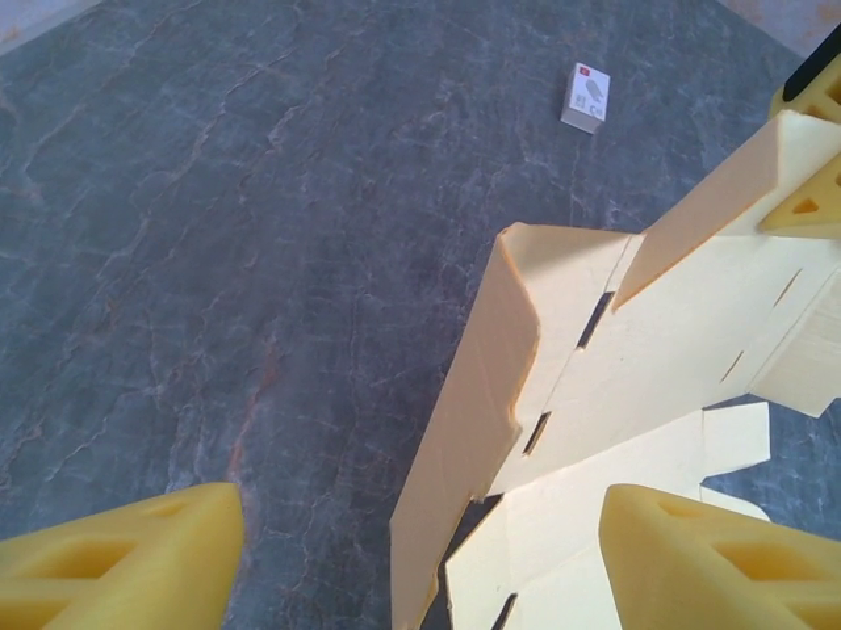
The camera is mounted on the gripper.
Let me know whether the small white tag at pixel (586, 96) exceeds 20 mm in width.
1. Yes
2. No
1
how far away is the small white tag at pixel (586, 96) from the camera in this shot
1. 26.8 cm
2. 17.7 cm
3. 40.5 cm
3
